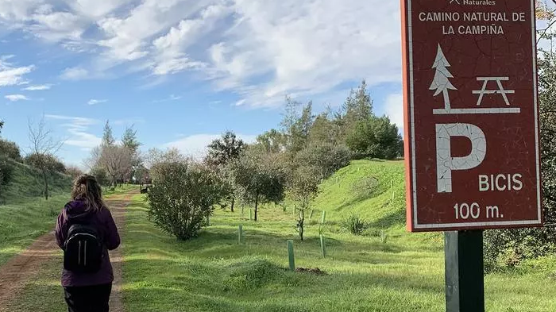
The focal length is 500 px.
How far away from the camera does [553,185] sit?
640 centimetres

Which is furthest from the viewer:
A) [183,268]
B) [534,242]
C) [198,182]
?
[198,182]

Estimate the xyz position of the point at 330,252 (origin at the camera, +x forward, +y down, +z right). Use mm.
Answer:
(15037, 2842, 1508)

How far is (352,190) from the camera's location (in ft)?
106

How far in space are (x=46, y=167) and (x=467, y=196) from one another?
42303 mm

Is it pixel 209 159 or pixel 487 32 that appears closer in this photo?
pixel 487 32

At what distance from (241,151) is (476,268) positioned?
42516mm

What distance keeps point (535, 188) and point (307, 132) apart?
60.1 meters

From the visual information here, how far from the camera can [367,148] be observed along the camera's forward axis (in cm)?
4878

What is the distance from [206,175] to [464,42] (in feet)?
49.8

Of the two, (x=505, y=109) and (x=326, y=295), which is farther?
(x=326, y=295)

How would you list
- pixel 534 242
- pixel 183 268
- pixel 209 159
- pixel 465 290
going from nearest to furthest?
pixel 465 290 → pixel 534 242 → pixel 183 268 → pixel 209 159

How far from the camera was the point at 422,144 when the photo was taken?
2228 mm

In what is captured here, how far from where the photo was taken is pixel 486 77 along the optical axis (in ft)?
7.68

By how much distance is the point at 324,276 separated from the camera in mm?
9847

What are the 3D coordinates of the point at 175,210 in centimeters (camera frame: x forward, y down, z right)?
(1541, 171, -320)

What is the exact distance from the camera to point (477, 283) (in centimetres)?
219

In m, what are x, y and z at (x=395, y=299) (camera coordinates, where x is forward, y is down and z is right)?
(7.80, 2.18, 1.75)

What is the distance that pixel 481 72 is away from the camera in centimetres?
233

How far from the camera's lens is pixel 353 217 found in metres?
24.6

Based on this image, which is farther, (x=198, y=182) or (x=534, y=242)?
(x=198, y=182)

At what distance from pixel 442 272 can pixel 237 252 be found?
15.8ft

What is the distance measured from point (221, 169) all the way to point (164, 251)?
18.4m
